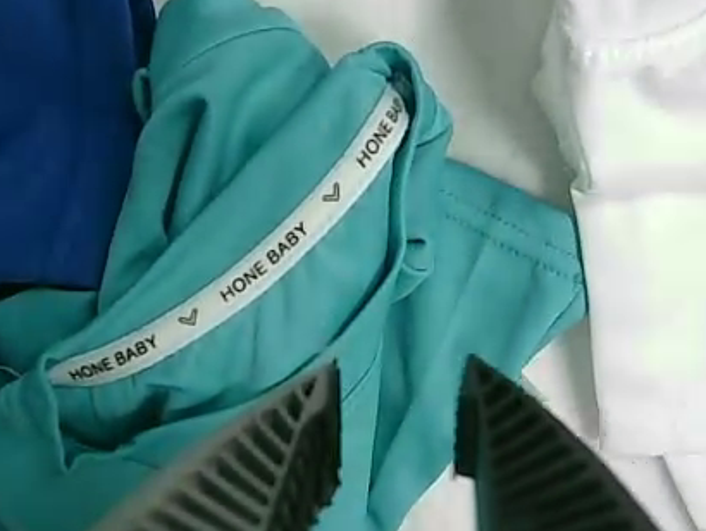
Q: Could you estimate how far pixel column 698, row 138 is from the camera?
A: Around 0.226 metres.
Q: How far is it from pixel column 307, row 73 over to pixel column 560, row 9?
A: Around 0.072 metres.
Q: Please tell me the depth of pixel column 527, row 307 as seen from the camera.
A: Around 0.233 metres.
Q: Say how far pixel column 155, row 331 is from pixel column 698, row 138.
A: Around 0.164 metres.
